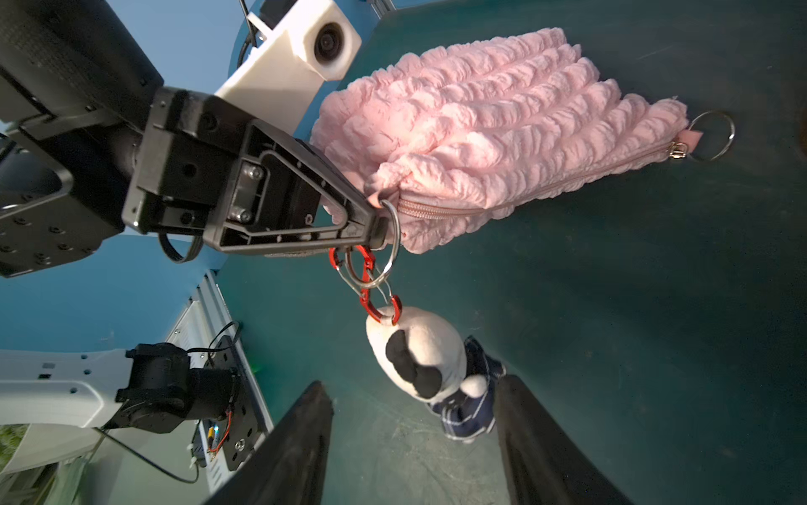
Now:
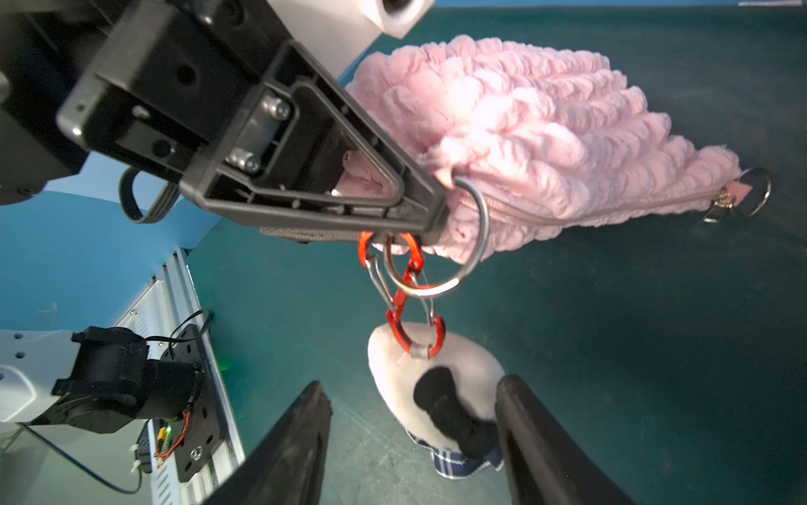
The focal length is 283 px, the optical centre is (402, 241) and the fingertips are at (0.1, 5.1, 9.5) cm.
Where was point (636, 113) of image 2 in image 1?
[580, 87]
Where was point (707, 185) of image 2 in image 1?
[652, 142]
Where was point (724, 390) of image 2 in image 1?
[693, 333]
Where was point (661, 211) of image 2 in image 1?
[616, 171]
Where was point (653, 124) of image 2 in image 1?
[595, 95]
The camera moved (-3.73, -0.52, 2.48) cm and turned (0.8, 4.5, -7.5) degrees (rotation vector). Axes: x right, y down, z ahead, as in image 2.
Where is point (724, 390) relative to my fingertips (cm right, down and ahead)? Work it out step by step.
Match in image 1: (693, 333)
Lens distortion: small
Corrected for the turn = (693, 333) rotated by (-0.8, -4.5, 7.5) degrees = (639, 364)
Parallax in x = 639 − 724 = -85 px
Pixels from centre = 639 − 402 = 237 px
Depth = (focal length × move right − pixels from centre × move ahead) ÷ parallax = (283 × (-3.73) − 237 × 2.48) ÷ (-85) = (-1055.59 − 587.76) ÷ (-85) = -1643.35 ÷ (-85) = 19.3 cm
Right of the camera ≈ 22.0 cm
Down from the camera ≈ 9.6 cm
Offset = (right, down, depth) − fingertips = (22.0, 9.6, 19.3) − (0.1, 5.1, 9.5) = (21.9, 4.5, 9.8) cm
Between the fingers? no
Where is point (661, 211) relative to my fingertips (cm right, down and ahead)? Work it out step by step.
Match in image 1: (616, 171)
Lens distortion: small
Corrected for the turn = (616, 171) rotated by (-0.8, -4.5, 7.5) degrees = (589, 204)
Parallax in x = 589 − 661 = -72 px
Pixels from centre = 589 − 402 = 187 px
Depth = (focal length × move right − pixels from centre × move ahead) ÷ parallax = (283 × (-3.73) − 187 × 2.48) ÷ (-72) = (-1055.59 − 463.76) ÷ (-72) = -1519.35 ÷ (-72) = 21.1 cm
Right of the camera = (x − centre x) × depth ÷ focal length = (661 − 402) × 21.1 ÷ 283 = 19.3 cm
Down from the camera = (y − centre y) × depth ÷ focal length = (211 − 241) × 21.1 ÷ 283 = -2.2 cm
Offset = (right, down, depth) − fingertips = (19.3, -2.2, 21.1) − (0.1, 5.1, 9.5) = (19.2, -7.3, 11.6) cm
Between the fingers? no
